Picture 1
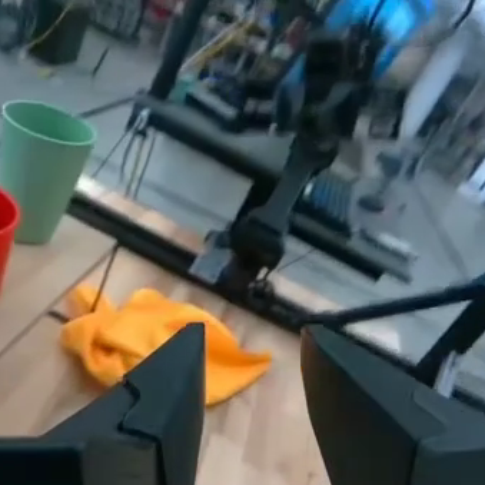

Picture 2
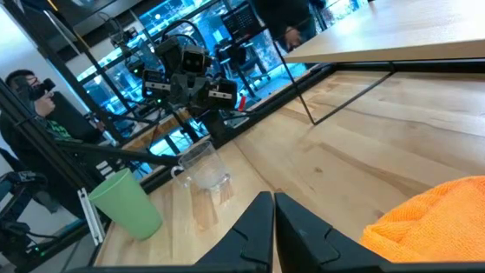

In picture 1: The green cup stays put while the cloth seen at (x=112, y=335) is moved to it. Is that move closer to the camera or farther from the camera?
Closer.
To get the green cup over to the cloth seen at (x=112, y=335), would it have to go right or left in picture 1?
Right.
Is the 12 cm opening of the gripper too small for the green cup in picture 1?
No.
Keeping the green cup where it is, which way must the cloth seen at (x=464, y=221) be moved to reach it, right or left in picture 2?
Left.
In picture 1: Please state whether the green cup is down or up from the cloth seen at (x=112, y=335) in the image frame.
Up.
